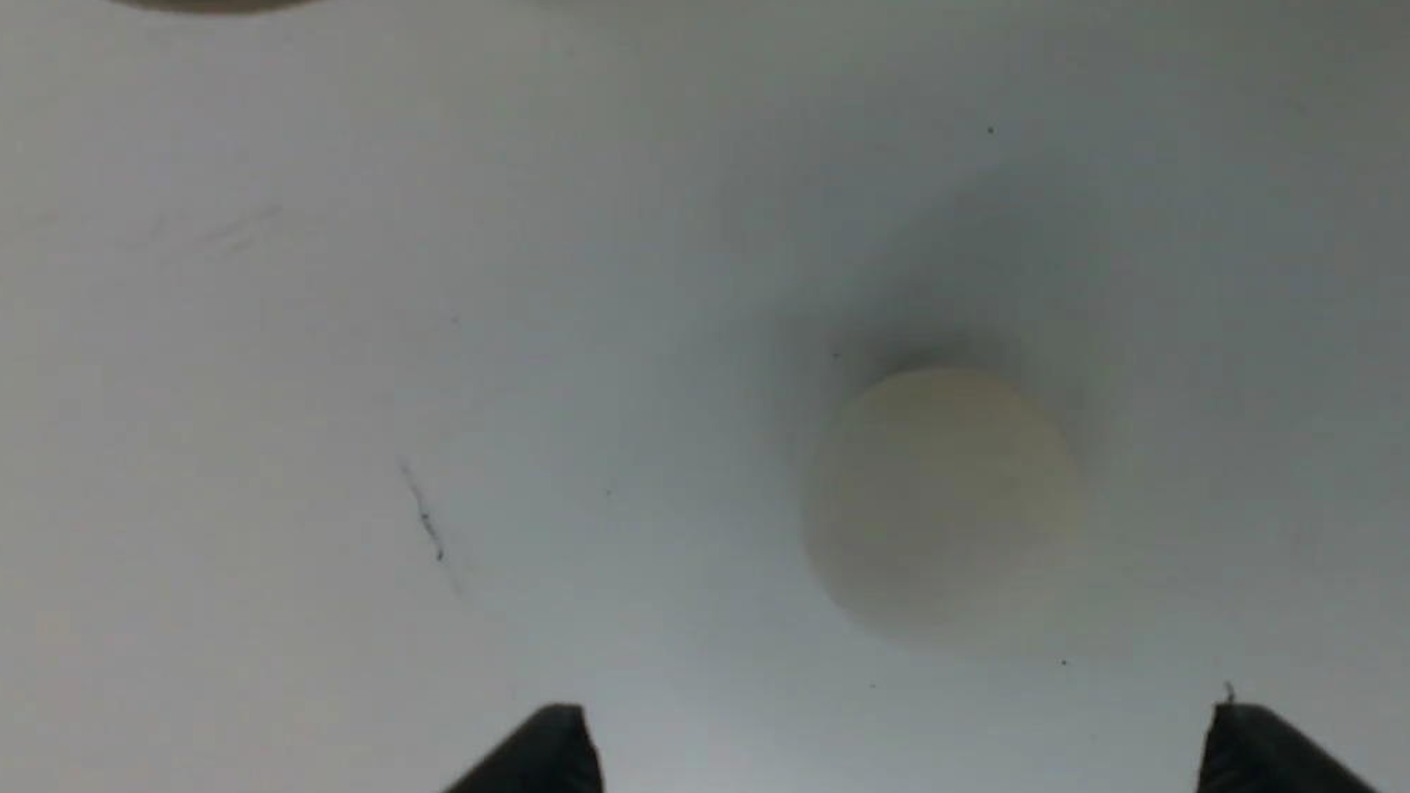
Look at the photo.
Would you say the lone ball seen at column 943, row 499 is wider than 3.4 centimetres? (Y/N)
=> Y
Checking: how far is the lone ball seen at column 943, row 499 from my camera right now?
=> about 21.2 centimetres
